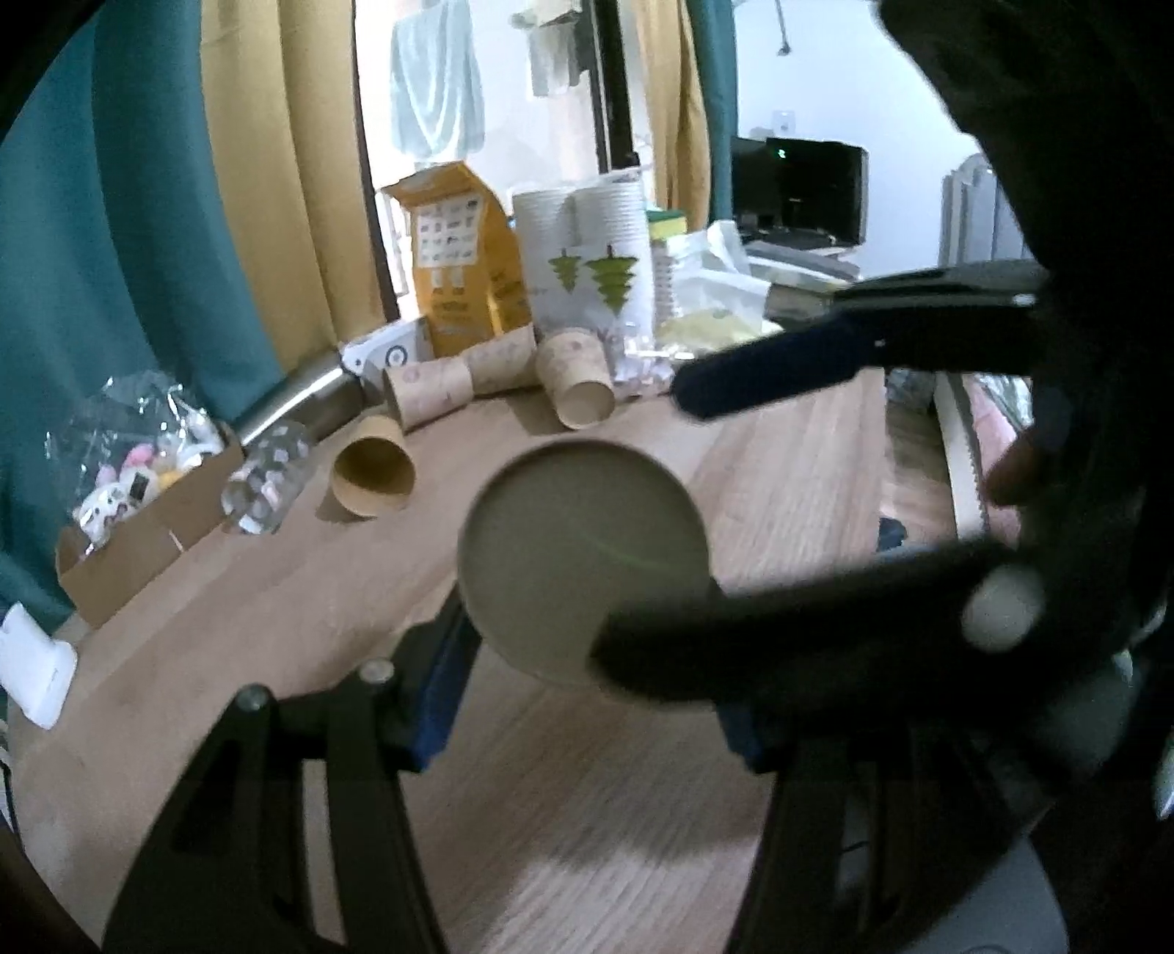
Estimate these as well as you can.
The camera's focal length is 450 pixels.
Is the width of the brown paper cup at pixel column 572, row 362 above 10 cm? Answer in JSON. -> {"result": false}
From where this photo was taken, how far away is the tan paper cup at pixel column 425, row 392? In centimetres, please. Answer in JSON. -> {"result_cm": 42.0}
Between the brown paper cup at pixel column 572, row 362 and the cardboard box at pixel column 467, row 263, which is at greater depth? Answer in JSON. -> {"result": "cardboard box"}
